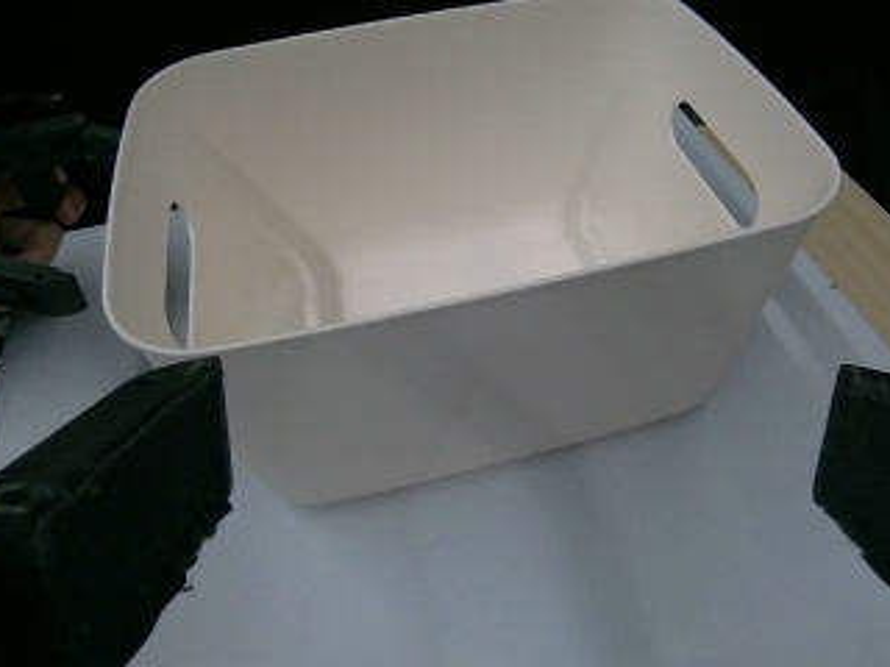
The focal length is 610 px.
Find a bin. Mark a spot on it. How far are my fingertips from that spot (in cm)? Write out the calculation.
Where the fingertips would meet: at (508, 368), depth ≈ 11.2 cm
Bin: at (485, 320), depth ≈ 19.8 cm
Ahead = object depth − fingertip depth = 19.8 − 11.2 = 8.6 cm
Right of the fingertips ≈ -0.1 cm
Down from the fingertips ≈ -1.0 cm
Total distance = √(ahead² + right² + down²) = √(8.6² + (-0.1)² + (-1.0)²) = 8.7 cm
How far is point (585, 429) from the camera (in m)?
0.290
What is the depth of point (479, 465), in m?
0.293
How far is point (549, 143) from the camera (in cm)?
36.9
